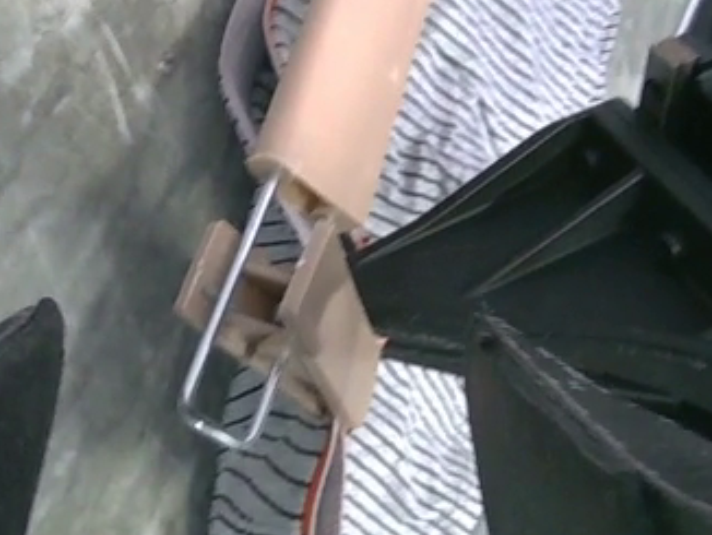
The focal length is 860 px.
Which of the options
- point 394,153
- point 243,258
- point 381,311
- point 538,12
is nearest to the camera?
point 243,258

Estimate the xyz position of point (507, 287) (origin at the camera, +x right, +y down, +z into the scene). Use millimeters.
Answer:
(34, 4, 196)

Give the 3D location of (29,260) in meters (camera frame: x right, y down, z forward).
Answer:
(-0.077, -0.002, 0.196)

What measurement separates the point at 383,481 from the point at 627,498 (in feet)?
0.850

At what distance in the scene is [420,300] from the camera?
19.8 cm

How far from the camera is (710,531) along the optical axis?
0.065m

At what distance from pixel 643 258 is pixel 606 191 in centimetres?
1.7

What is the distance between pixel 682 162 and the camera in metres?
0.194

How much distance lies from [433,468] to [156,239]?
0.182 meters

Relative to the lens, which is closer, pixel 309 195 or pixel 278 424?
pixel 309 195

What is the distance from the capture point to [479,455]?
14.2cm

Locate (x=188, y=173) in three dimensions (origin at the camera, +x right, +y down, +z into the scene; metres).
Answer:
(-0.046, -0.026, 0.232)

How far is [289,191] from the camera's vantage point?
0.578 ft

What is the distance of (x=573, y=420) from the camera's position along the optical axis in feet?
0.324

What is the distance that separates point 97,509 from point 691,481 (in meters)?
0.180

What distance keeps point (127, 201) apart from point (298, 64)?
0.212ft

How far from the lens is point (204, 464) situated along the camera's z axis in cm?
25.5

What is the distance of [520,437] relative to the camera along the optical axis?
117 mm

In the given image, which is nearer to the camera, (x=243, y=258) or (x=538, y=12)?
(x=243, y=258)

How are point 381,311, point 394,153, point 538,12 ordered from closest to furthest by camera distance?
point 381,311 → point 394,153 → point 538,12

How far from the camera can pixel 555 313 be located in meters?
0.191

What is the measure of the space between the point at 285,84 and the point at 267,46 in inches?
2.49

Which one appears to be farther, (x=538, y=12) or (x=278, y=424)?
(x=538, y=12)
